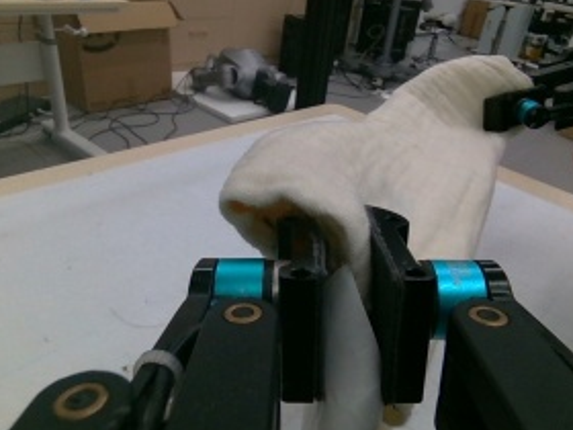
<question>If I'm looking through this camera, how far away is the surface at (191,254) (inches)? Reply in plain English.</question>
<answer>From the viewpoint of this photo, the surface at (191,254) is 14.5 in away.</answer>
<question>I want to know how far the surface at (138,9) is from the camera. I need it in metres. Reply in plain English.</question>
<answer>The range from the camera to the surface at (138,9) is 2.248 m.</answer>
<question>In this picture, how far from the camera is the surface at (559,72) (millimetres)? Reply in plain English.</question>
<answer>The surface at (559,72) sits 306 mm from the camera.</answer>
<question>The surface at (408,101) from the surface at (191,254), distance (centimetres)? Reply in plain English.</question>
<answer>Measured in 3D, the distance from the surface at (408,101) to the surface at (191,254) is 20.7 cm.</answer>
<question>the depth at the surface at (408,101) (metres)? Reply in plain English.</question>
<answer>Looking through the camera, the surface at (408,101) is about 0.277 m away.</answer>
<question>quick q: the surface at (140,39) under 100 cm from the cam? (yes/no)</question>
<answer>No</answer>
